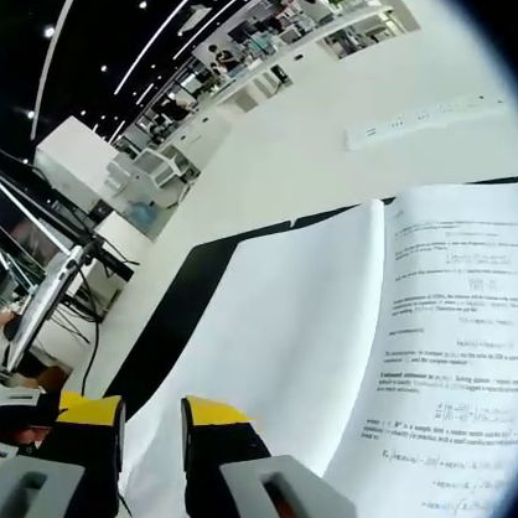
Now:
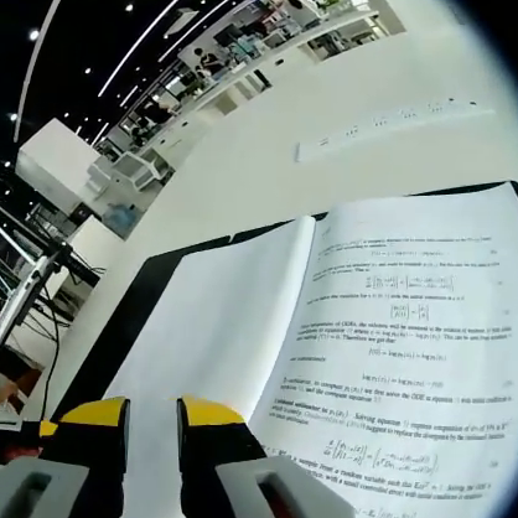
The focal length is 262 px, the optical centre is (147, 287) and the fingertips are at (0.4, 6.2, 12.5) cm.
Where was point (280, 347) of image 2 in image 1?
[375, 324]
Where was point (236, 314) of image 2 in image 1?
[317, 295]
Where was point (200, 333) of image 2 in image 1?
[277, 318]
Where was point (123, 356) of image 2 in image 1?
[180, 348]
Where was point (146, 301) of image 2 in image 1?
[201, 290]
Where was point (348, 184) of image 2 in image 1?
[405, 171]
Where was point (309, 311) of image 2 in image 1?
[399, 287]
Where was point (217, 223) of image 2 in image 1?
[271, 210]
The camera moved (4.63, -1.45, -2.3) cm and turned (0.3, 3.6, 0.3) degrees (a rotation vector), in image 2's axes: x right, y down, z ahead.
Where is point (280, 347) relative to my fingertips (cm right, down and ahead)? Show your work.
Match in image 1: (375, 324)
Lens distortion: too large to triangulate
Depth ≈ 13.6 cm
Right of the camera ≈ 7.7 cm
Down from the camera ≈ 3.5 cm
Offset = (right, down, depth) - fingertips = (7.7, 3.5, 13.6) - (0.4, 6.2, 12.5) = (7.3, -2.7, 1.1) cm
Would closing now pinch that exact spot? no
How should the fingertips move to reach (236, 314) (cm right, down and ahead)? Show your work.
Match in image 1: (317, 295)
Lens distortion: too large to triangulate
Depth ≈ 18.9 cm
Right of the camera ≈ 6.6 cm
Down from the camera ≈ 2.0 cm
Offset = (right, down, depth) - fingertips = (6.6, 2.0, 18.9) - (0.4, 6.2, 12.5) = (6.2, -4.2, 6.4) cm
Would closing now pinch that exact spot? no
